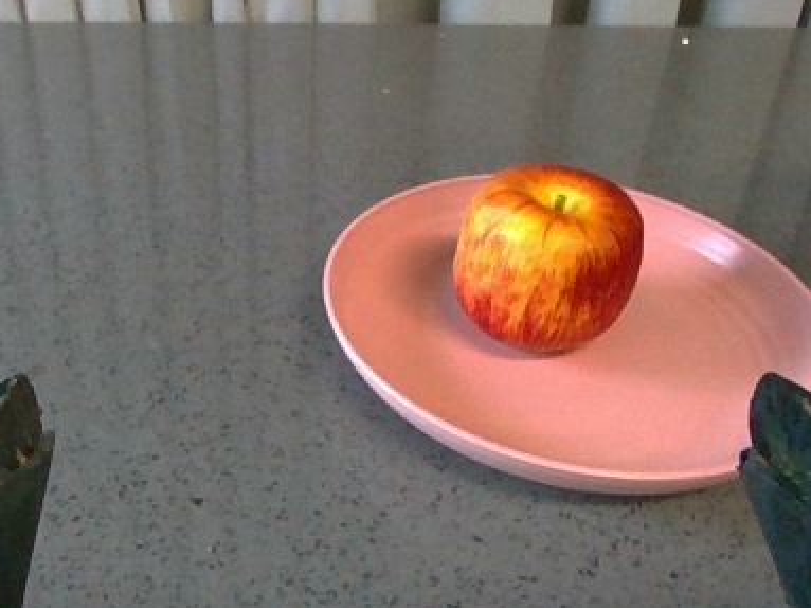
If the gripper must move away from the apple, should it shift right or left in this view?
Left.
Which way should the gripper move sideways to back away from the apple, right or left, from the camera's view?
Left.
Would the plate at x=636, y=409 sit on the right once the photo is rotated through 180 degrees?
No.
